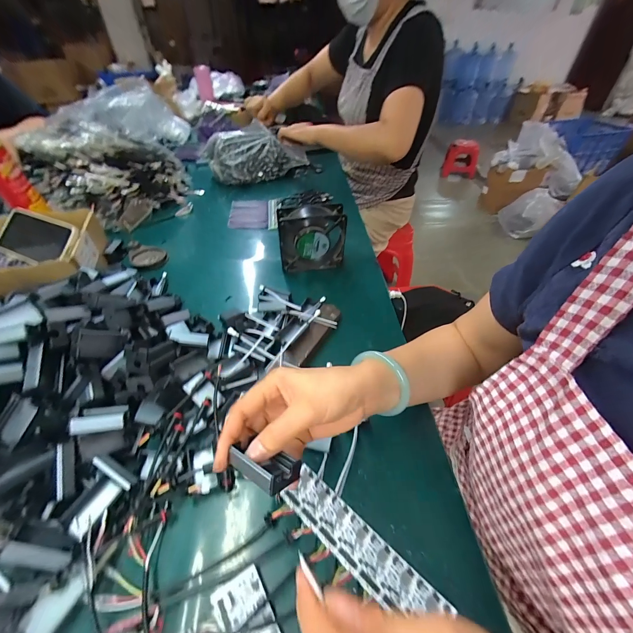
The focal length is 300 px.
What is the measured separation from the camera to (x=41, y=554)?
0.254 metres

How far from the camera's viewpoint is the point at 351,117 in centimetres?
88.0

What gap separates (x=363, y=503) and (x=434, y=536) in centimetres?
7.1

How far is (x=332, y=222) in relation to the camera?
51.7 centimetres

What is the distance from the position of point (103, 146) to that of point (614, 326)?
0.948 m

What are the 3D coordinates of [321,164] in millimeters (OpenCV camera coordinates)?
(18, -510, 1006)

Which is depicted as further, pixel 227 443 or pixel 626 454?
pixel 227 443

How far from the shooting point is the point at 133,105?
732 millimetres

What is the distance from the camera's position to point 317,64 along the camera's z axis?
0.952 metres

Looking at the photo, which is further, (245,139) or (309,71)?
(309,71)

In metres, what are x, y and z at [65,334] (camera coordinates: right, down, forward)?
(-0.277, 0.020, 0.331)

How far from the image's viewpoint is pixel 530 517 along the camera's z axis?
0.670ft

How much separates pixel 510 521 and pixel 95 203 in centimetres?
88.3

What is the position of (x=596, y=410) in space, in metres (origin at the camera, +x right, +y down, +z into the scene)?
(0.169, 0.057, 0.182)

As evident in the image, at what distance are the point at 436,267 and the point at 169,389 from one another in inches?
71.18

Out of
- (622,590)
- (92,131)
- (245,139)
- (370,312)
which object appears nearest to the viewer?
(622,590)

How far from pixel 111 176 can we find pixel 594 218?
2.759 ft

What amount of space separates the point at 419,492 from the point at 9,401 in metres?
0.423

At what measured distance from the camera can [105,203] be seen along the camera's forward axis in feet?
2.234

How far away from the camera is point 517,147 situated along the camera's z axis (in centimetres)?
200.3

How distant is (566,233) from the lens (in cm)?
22.3

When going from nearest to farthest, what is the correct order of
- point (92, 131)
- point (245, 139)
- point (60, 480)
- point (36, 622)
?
point (36, 622) < point (60, 480) < point (92, 131) < point (245, 139)

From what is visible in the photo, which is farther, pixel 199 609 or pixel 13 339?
pixel 13 339
